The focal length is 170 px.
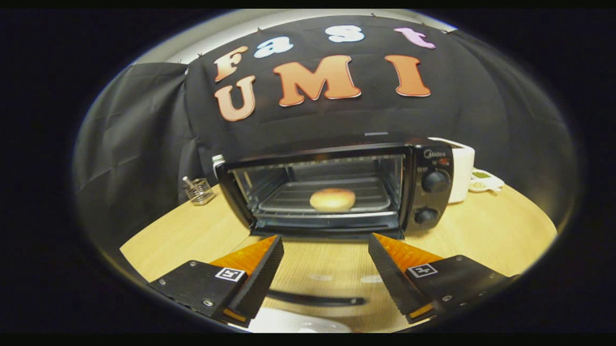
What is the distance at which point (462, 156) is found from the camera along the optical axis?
0.796 feet

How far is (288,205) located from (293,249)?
0.10 m

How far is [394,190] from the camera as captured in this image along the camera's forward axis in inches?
9.87

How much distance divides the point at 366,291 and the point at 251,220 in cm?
26.1

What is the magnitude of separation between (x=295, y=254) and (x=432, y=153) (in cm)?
28.3

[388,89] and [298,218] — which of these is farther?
[388,89]

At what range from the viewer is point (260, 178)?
1.201 ft

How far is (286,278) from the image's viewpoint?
21.5cm

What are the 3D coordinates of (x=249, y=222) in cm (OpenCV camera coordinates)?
(-12.2, 11.7, 32.5)

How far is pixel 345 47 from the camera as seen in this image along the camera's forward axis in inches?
20.50

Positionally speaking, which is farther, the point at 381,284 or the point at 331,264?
the point at 331,264

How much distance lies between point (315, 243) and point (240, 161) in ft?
0.70

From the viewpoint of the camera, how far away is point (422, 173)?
18.7 centimetres

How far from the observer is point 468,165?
0.800 ft

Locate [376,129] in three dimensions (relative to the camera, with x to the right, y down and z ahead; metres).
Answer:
(0.285, -0.214, 0.654)

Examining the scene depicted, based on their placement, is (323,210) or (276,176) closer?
(323,210)

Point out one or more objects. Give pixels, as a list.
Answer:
- wooden table (489, 229)
- small white dish (486, 182)
- white plate (298, 325)
- wire rack (372, 192)

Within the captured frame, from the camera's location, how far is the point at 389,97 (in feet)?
1.91
